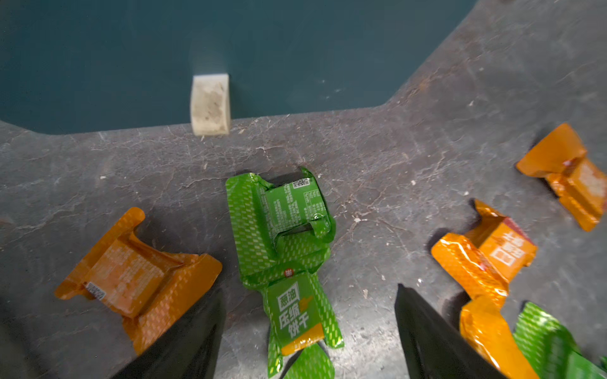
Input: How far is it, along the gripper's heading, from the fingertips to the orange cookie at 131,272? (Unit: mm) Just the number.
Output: 37
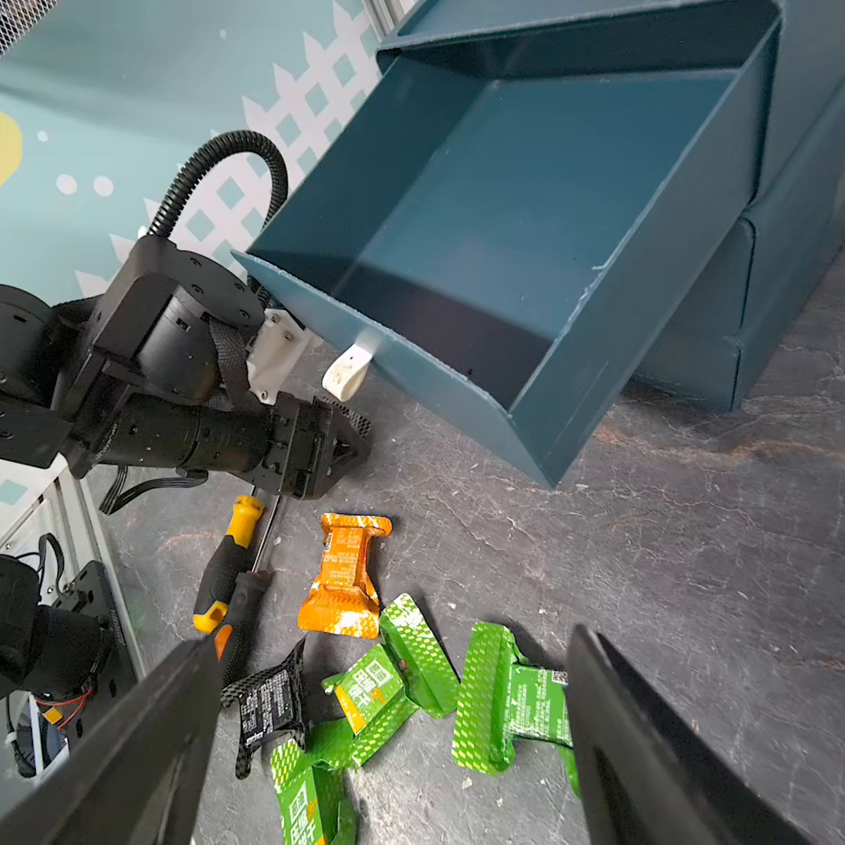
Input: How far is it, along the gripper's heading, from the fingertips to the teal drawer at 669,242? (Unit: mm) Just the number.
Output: 92
